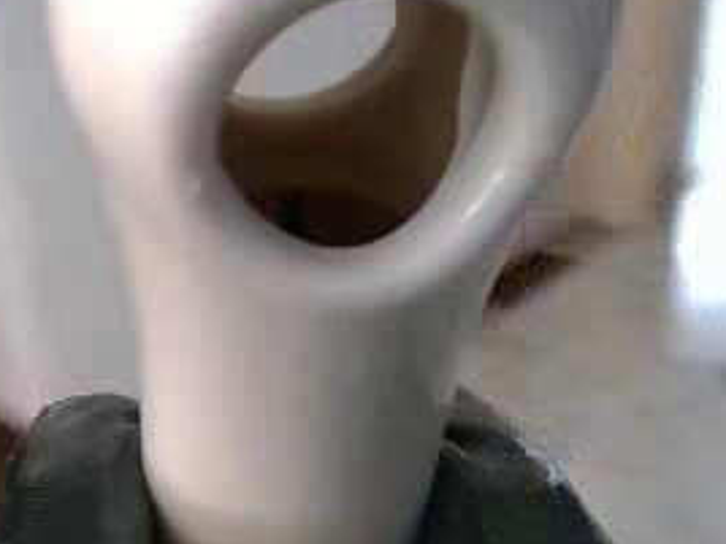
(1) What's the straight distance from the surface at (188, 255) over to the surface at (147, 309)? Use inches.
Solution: Roughly 0.3 inches.
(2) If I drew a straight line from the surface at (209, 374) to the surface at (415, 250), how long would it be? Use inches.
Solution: Close to 0.6 inches.
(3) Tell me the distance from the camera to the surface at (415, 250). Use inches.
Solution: 2.6 inches or so.
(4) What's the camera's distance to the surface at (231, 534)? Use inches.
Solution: The surface at (231, 534) sits about 2.9 inches away.
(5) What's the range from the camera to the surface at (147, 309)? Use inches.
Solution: That's 2.7 inches.
